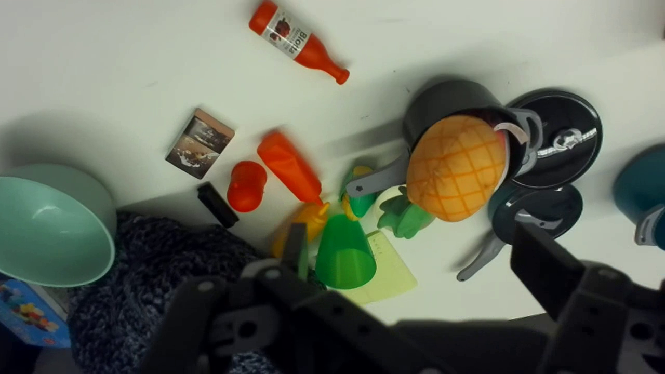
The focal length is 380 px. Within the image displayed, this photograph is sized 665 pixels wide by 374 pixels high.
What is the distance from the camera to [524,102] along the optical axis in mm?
429

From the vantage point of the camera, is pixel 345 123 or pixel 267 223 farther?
pixel 267 223

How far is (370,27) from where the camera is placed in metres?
0.388

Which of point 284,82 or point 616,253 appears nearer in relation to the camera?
point 284,82

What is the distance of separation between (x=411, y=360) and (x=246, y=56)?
386mm

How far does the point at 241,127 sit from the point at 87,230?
25.1 centimetres

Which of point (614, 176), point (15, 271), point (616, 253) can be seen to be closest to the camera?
point (15, 271)

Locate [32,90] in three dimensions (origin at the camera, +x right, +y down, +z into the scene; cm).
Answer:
(-33.2, -10.8, 41.9)

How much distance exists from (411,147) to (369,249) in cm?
16.4

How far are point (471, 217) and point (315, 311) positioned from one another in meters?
0.492

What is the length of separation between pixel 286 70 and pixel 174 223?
0.240 m

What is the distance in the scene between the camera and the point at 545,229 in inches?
20.07

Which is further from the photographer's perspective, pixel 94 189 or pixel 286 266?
pixel 94 189

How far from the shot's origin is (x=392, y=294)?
0.634 metres

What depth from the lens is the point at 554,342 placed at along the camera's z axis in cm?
7.9

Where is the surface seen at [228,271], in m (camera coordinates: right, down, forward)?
(-0.123, 0.097, 0.443)

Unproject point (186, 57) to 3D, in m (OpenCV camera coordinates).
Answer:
(-0.156, -0.137, 0.402)

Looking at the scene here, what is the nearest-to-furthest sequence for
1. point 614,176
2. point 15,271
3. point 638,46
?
point 638,46, point 15,271, point 614,176

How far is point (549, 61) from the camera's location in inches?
16.22

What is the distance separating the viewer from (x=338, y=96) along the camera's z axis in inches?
16.97

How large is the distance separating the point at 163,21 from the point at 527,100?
396 mm

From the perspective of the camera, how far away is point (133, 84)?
41.7 centimetres

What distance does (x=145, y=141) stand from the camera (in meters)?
0.458
